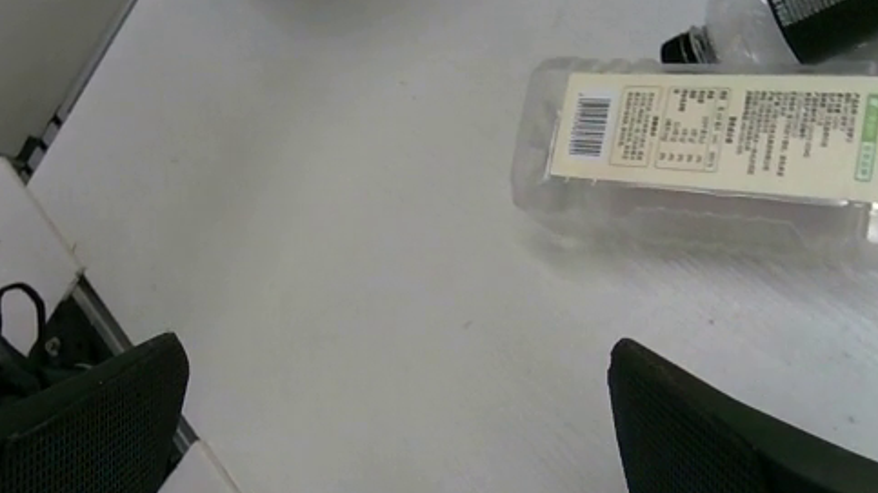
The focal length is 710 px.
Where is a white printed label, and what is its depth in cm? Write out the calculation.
Pixel: (802, 135)
Edge pixels: (725, 192), (732, 74)
Span in the image = √((732 - 725)² + (192 - 74)²) = 118 px
Physical span ≈ 5.2 cm
Depth = focal length × physical span / span in the image = 710 × 5.2 / 118 = 31.3 cm
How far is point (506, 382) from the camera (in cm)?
41.8
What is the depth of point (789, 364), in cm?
34.9
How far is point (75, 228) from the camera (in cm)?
63.5
